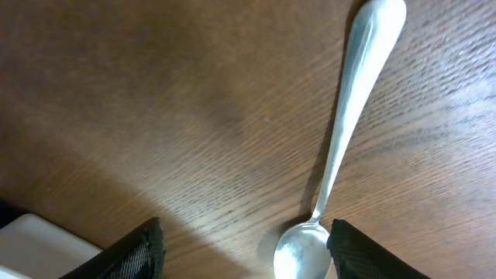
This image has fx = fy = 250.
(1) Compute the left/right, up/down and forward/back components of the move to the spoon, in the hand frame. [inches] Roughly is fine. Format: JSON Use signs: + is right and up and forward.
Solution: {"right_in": 1, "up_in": -3, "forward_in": 2}
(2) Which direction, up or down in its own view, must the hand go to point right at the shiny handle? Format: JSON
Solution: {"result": "up"}
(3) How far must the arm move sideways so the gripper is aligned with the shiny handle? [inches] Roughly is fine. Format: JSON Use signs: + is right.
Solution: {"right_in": 2}
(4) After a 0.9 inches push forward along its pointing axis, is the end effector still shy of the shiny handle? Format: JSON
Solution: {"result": true}
